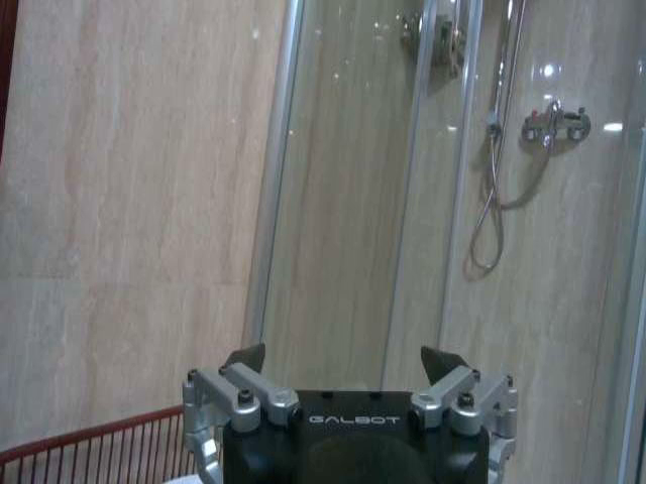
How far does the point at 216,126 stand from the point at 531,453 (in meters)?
1.289

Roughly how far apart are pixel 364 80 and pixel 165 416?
68.3 centimetres

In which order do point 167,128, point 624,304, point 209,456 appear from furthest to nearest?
point 624,304 > point 167,128 > point 209,456

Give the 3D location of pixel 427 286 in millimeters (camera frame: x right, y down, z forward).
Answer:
(200, 59, 647)

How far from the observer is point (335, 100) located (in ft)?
2.585

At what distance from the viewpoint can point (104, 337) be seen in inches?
23.79

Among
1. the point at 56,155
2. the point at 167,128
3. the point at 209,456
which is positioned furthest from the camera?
the point at 167,128

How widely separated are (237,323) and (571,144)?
1237mm

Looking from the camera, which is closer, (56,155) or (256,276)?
(56,155)

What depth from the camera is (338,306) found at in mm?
729

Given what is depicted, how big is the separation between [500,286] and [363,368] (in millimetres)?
825

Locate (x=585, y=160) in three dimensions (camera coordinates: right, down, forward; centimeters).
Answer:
(91.9, -22.7, 115.9)

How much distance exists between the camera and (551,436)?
1.131 m

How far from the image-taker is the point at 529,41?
1300 mm

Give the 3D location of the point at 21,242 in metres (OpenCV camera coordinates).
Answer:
(-0.460, -0.005, 0.508)

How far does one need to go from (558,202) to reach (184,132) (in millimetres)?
1239

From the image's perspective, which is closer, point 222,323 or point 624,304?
point 222,323

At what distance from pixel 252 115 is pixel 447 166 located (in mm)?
463

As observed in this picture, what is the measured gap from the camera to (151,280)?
2.162ft

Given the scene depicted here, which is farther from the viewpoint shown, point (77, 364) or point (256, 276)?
point (256, 276)

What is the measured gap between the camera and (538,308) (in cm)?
118.4

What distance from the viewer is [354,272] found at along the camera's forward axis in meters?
0.715

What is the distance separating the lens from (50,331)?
21.46 inches
